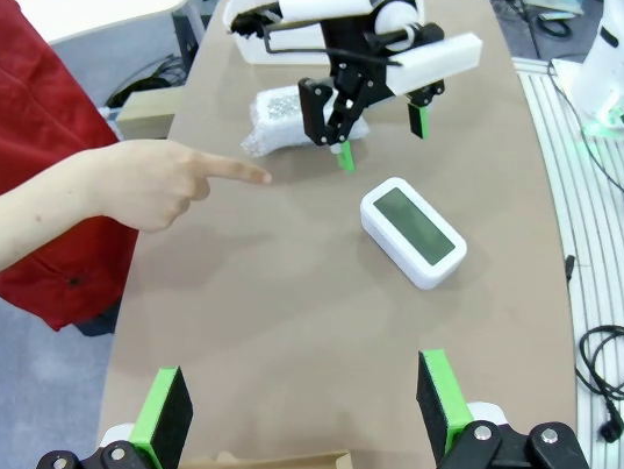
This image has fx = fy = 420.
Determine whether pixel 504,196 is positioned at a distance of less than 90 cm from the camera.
yes
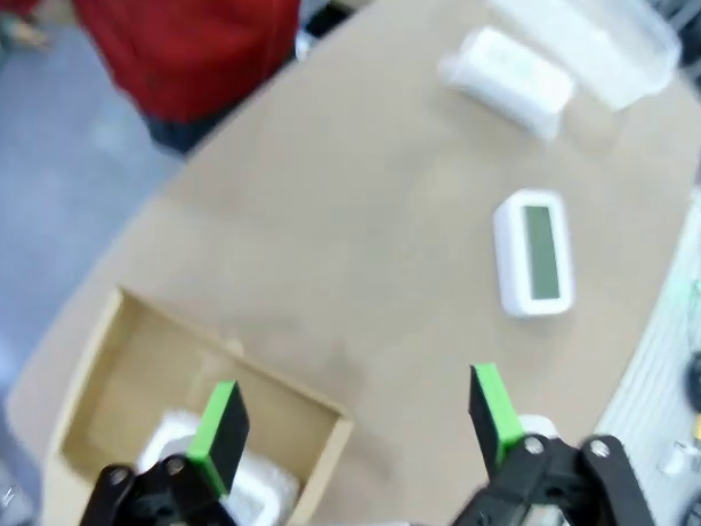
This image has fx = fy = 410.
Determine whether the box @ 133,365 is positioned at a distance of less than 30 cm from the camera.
no
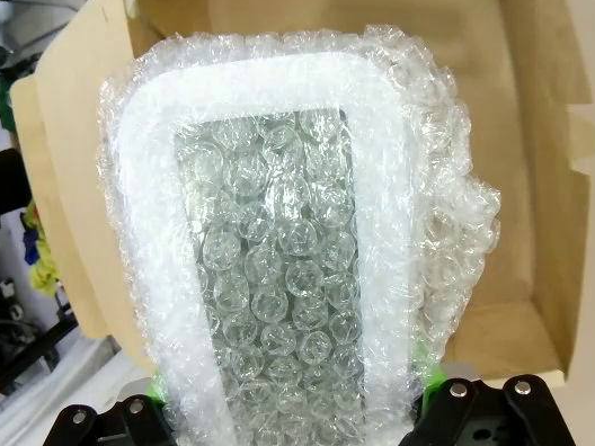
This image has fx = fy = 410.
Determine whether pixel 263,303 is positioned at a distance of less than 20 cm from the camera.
yes
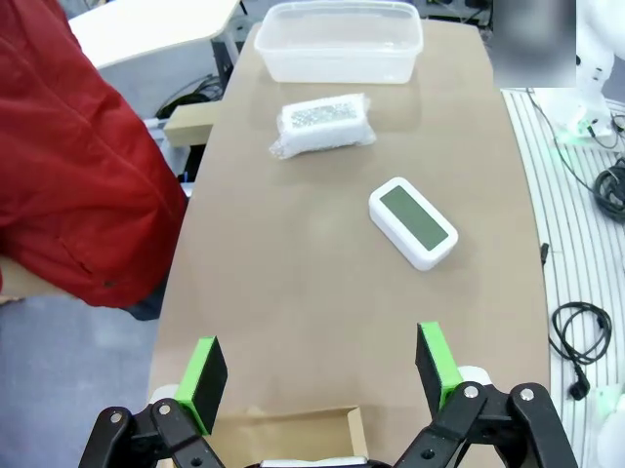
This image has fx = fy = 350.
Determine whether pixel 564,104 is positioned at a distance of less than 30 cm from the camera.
no
